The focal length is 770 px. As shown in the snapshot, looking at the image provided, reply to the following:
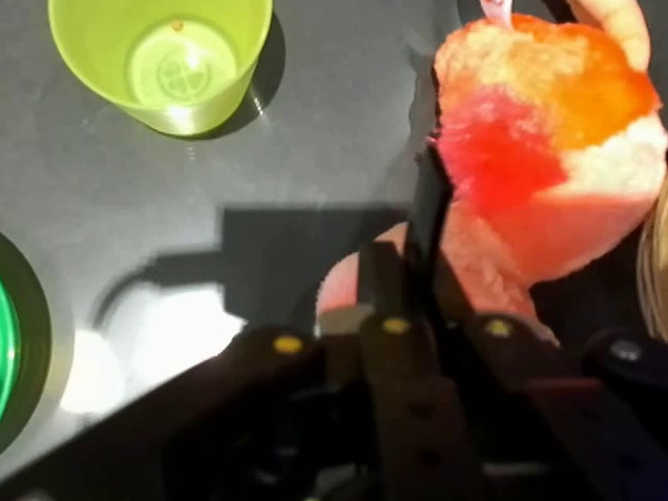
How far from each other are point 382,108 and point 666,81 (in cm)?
12.8

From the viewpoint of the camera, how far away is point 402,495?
82 mm

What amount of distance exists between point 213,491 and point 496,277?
189 mm

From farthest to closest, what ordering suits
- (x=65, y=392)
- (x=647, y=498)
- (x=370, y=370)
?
(x=65, y=392), (x=370, y=370), (x=647, y=498)

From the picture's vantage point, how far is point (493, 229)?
0.293 meters

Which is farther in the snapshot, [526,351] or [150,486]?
[526,351]

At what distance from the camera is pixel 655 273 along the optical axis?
292 mm

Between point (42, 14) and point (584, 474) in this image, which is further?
point (42, 14)

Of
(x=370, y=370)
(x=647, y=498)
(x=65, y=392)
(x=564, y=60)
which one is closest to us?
(x=647, y=498)

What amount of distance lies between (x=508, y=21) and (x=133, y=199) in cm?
17.3

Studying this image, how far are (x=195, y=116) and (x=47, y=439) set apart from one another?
0.155 m

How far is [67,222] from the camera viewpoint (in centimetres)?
33.4

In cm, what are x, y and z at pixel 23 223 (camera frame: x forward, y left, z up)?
(33.2, 13.8, 1.2)

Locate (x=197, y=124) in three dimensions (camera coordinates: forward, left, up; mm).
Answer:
(309, 56, 52)

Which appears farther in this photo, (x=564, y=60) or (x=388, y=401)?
(x=564, y=60)

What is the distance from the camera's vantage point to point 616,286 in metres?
0.349

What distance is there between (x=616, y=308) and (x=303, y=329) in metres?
0.136

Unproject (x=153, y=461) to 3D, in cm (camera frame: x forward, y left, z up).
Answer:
(9.3, 2.2, -2.6)

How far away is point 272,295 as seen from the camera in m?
0.338

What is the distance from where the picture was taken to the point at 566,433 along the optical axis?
9.8cm

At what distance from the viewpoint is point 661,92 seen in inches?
14.07

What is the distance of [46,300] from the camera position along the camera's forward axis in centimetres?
33.1

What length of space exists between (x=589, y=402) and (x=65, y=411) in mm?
273
